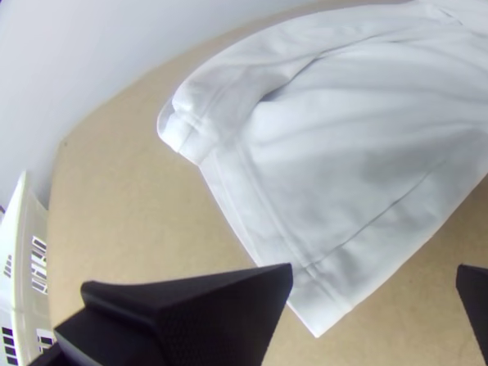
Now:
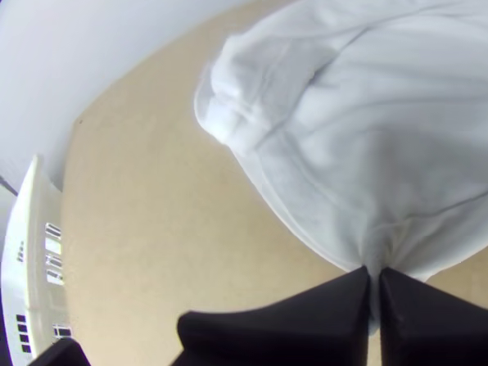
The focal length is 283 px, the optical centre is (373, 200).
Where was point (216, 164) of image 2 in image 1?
[181, 183]
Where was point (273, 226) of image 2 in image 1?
[224, 235]
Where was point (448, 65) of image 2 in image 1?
[387, 88]
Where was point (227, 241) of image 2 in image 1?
[186, 249]
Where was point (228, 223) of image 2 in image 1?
[188, 234]
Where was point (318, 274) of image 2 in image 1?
hidden
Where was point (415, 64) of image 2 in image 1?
[356, 89]
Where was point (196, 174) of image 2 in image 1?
[164, 193]
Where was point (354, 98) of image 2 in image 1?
[298, 123]
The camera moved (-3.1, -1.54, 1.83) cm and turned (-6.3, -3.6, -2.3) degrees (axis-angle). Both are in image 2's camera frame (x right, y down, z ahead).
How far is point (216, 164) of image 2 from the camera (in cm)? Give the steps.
Match in image 1: (181, 183)
Lens distortion: too large to triangulate
Depth by eye ≈ 18.3 cm
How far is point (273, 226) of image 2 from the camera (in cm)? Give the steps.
Match in image 1: (224, 235)
Lens distortion: too large to triangulate
Depth by eye ≈ 16.4 cm
